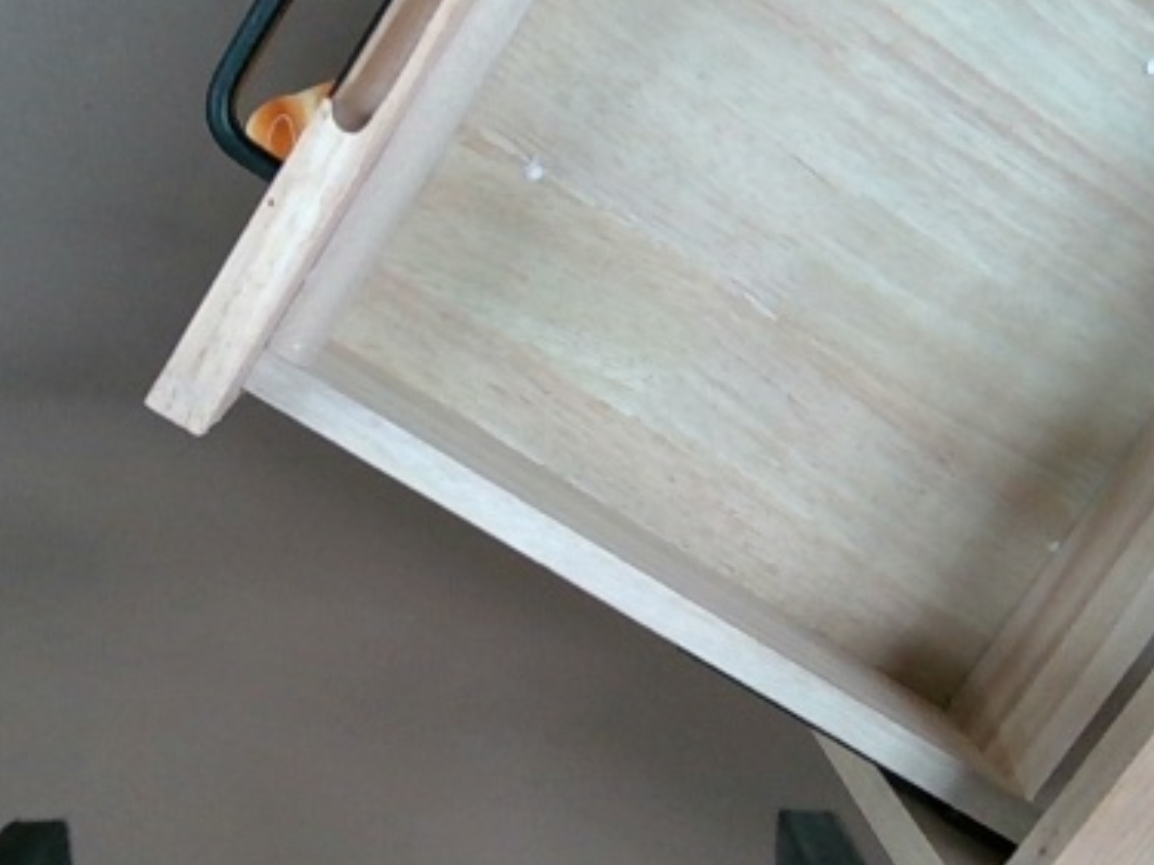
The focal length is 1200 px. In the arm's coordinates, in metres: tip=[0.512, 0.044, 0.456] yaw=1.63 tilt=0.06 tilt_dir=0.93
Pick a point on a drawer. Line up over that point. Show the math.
Drawer: pixel (881, 201)
Going straight down, the gripper lands at: (426, 448)
Error right in the picture ≈ 0.154 m
Error up in the picture ≈ 0.064 m
Picture right, in the arm's axes = (cos(yaw), sin(yaw)) = (cos(1.63), sin(1.63)) = (-0.059, 0.998)
Picture up, in the arm's axes = (-sin(yaw), cos(yaw)) = (-0.998, -0.059)
Move = error right × picture right + error up × picture up = 0.154 × (-0.059, 0.998) + 0.064 × (-0.998, -0.059) = (-0.073, 0.150) m
Goal = tip + move = (0.512, 0.044) + (-0.073, 0.150) = (0.439, 0.194) m
Length of the move = √((-0.073)² + 0.150²) = 0.167 m
Lined up before the move (within 0.02 m)? 0.167 ≥ 0.02, so no
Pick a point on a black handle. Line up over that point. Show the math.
Black handle: pixel (232, 130)
Going straight down, the gripper lands at: (426, 448)
Error right in the picture ≈ -0.056 m
Error up in the picture ≈ 0.089 m
Picture right, in the arm's axes = (cos(yaw), sin(yaw)) = (cos(1.63), sin(1.63)) = (-0.059, 0.998)
Picture up, in the arm's axes = (-sin(yaw), cos(yaw)) = (-0.998, -0.059)
Move = error right × picture right + error up × picture up = -0.056 × (-0.059, 0.998) + 0.089 × (-0.998, -0.059) = (-0.086, -0.061) m
Goal = tip + move = (0.512, 0.044) + (-0.086, -0.061) = (0.426, -0.017) m
Length of the move = √((-0.086)² + (-0.061)²) = 0.105 m
Lined up before the move (within 0.02 m)? 0.105 ≥ 0.02, so no
